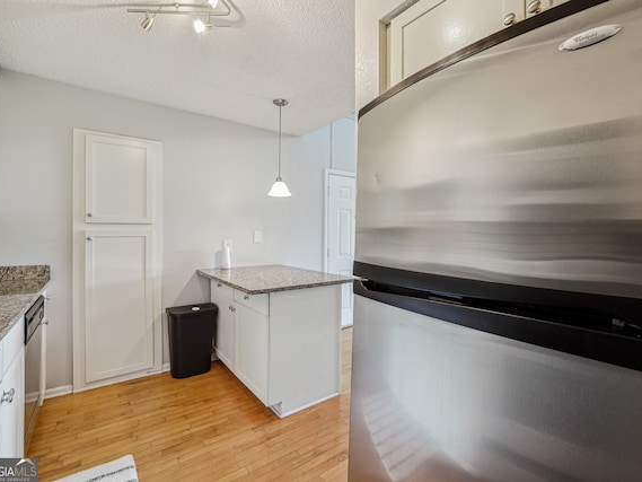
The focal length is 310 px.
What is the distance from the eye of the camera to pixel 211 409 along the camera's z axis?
2157 mm

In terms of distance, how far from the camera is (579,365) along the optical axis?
400mm

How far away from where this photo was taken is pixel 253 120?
118 inches

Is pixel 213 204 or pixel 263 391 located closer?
pixel 263 391

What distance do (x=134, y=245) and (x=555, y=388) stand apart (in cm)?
286

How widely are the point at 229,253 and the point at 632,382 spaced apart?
2.92 m

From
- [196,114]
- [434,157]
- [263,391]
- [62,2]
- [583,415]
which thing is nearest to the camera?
[583,415]

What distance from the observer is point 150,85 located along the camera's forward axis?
7.64ft

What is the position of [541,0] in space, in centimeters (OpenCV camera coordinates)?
(42, -46, 58)

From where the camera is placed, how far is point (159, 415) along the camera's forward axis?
208 cm

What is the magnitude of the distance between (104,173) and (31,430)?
5.67ft

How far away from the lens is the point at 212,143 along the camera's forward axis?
2.95 metres

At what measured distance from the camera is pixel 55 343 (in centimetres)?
232

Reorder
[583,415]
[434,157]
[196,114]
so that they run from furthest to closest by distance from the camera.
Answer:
[196,114] > [434,157] > [583,415]

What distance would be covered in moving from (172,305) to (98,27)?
2.02 meters

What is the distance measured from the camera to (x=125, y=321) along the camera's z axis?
2552mm

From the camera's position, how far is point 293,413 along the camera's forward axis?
2.11m

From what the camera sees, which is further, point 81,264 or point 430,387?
point 81,264

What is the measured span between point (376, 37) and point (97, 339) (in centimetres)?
280

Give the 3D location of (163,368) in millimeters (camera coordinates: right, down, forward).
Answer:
(-1373, 1112, 2715)

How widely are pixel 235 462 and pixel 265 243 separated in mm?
2004

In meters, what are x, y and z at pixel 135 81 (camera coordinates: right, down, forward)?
(-1.35, -1.16, 2.28)

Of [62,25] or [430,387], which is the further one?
[62,25]
